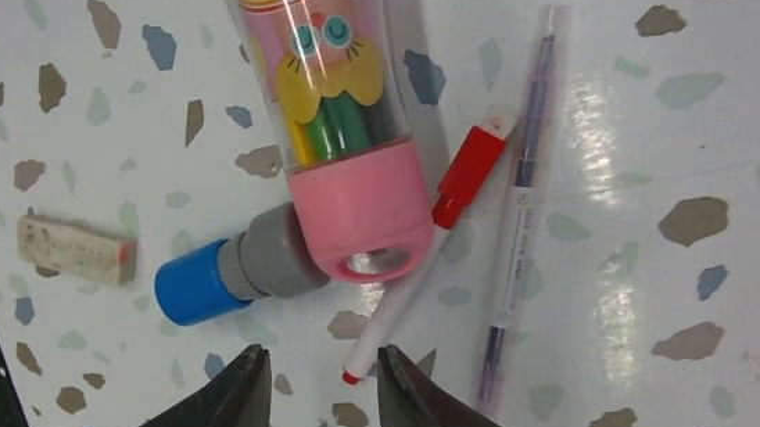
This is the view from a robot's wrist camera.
> fingers to the blue cap at pixel 194,295 how far
7 centimetres.
